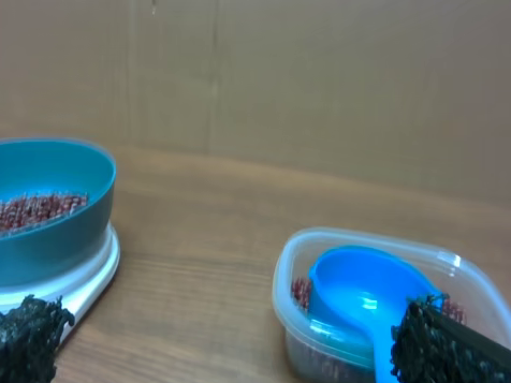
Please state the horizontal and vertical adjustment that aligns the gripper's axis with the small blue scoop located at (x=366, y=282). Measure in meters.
Right 0.108 m / down 0.115 m.
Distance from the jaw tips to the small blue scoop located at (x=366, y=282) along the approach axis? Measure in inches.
Approximately 6.2 in.
